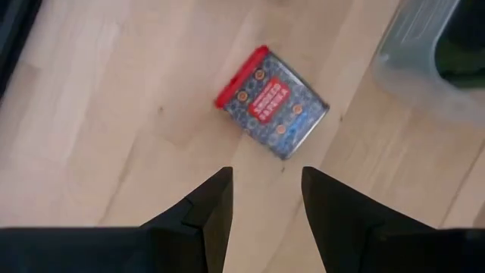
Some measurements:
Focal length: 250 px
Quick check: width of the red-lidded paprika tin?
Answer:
8.3 cm
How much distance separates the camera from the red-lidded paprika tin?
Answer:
21.2 cm
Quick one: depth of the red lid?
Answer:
20.6 cm
